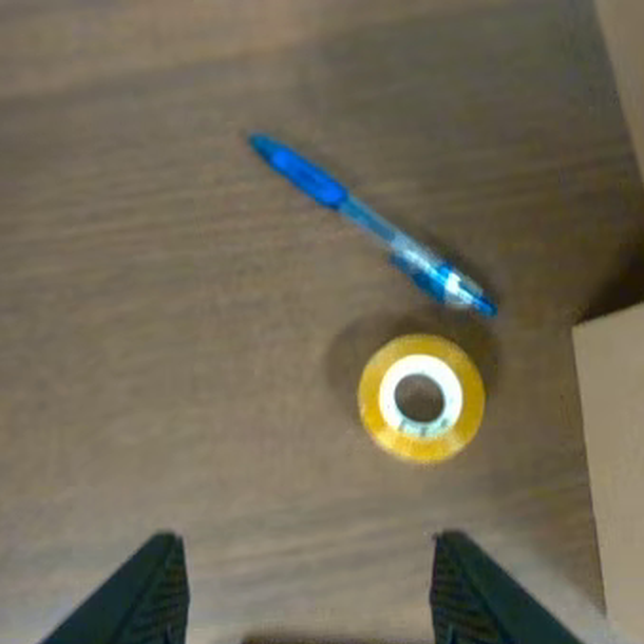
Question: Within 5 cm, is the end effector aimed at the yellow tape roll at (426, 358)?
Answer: No.

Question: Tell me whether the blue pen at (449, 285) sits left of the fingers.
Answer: No.

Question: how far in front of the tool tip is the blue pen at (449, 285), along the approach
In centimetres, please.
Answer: That'd be 19.8 cm.

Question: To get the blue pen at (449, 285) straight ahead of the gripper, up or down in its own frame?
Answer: Move the gripper down.

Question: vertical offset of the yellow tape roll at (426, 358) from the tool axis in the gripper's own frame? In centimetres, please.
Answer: You'd move 5.4 cm down.

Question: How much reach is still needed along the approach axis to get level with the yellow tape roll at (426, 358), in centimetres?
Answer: Approx. 17.3 cm.

